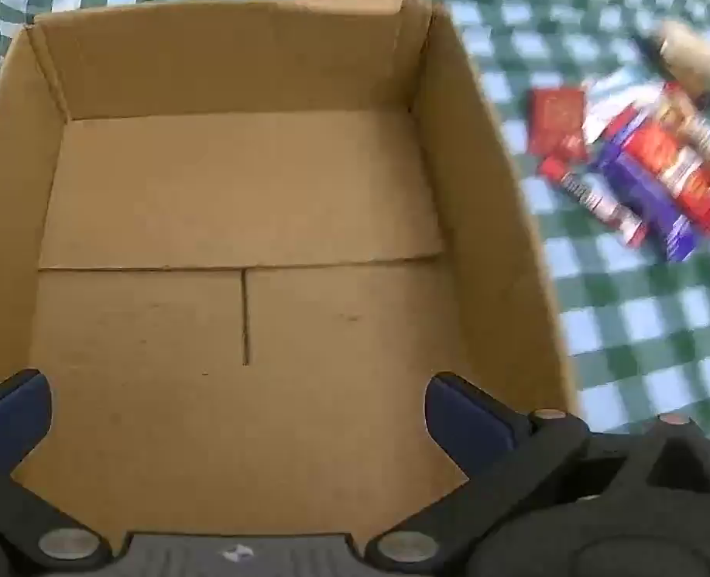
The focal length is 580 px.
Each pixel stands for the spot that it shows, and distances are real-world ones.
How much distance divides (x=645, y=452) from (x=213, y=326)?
0.922 ft

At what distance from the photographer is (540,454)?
0.287ft

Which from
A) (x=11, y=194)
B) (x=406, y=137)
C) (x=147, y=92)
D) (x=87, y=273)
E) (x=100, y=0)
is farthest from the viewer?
(x=100, y=0)

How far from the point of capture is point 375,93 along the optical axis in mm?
413

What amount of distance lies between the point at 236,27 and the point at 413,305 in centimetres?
21.5

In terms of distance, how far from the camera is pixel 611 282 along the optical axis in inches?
17.13

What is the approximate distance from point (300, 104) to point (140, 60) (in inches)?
4.86

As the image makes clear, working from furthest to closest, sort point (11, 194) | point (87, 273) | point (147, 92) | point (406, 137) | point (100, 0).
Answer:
point (100, 0) > point (406, 137) > point (147, 92) > point (87, 273) > point (11, 194)

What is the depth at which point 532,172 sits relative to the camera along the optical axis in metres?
0.50

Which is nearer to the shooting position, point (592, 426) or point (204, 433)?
point (204, 433)

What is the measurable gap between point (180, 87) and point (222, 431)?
246 millimetres

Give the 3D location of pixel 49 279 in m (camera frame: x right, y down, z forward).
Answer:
(-0.193, -0.003, 0.330)

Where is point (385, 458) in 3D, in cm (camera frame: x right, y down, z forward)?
(1.9, 9.4, 31.2)

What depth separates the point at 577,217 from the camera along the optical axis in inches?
18.79

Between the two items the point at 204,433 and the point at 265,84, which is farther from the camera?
the point at 265,84

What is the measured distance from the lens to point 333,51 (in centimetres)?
37.5

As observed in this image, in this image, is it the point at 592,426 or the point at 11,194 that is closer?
the point at 11,194

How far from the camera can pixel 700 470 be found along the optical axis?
80mm

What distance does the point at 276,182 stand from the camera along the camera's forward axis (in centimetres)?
39.1

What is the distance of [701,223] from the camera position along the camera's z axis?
18.68 inches

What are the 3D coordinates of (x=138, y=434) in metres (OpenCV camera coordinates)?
(-0.117, 0.083, 0.297)

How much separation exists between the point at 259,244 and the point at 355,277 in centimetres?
6.4

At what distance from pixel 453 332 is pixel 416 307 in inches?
1.10
